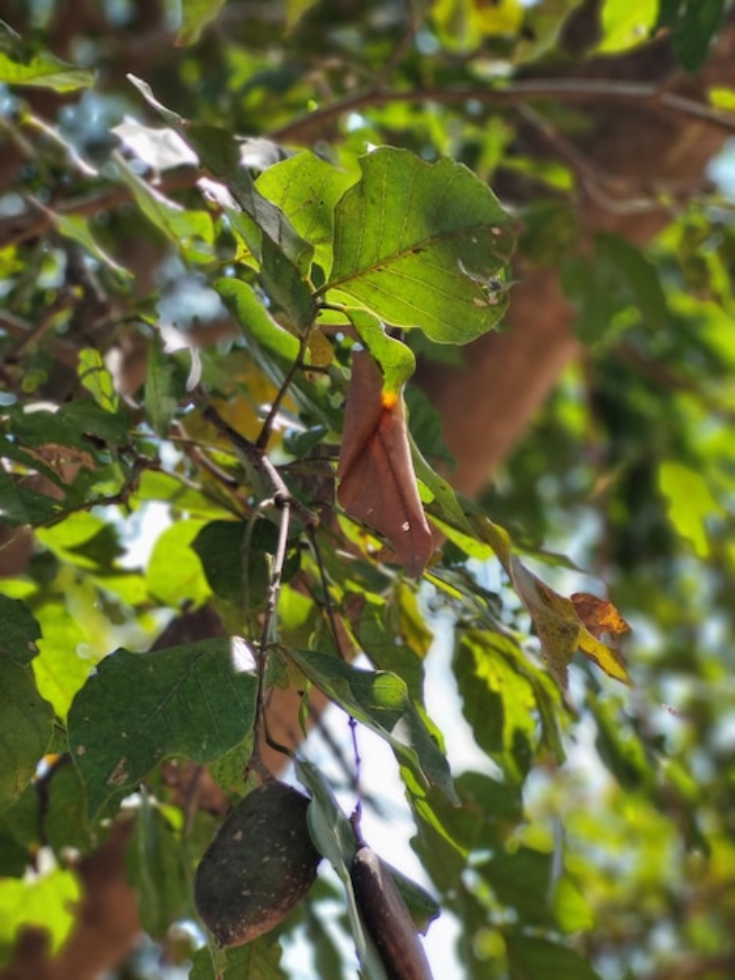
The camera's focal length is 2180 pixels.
Q1. Would you say the green leaf at x=421, y=246 is wider than 0.03m?
a. No
b. Yes
A1. b

Q2. Wider than 0.01m? I mean the dark seed pod at x=257, y=864.
a. Yes
b. No
A2. a

Q3. Depth to the insect-damaged leaf at x=382, y=467, please.
a. 0.40m
b. 0.24m
c. 0.65m
A3. c

Q4. How long does the insect-damaged leaf at x=382, y=467 measure from end to end?
a. 0.03m
b. 0.07m
A4. b

Q5. How long is the dark seed pod at x=257, y=864, measured along its longest visible side?
a. 0.15m
b. 0.09m
c. 0.05m
A5. c

